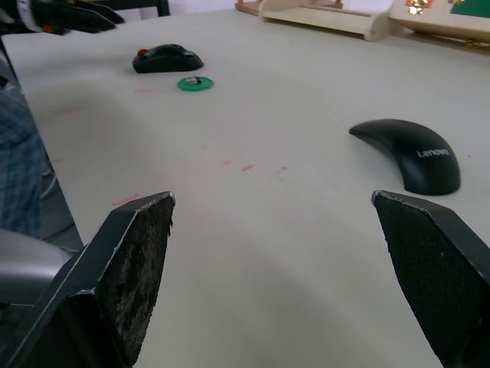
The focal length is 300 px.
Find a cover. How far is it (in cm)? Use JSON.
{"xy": [410, 152], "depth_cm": 24.0}
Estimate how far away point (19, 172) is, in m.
0.784
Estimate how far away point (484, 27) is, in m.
0.500
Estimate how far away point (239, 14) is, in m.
0.888
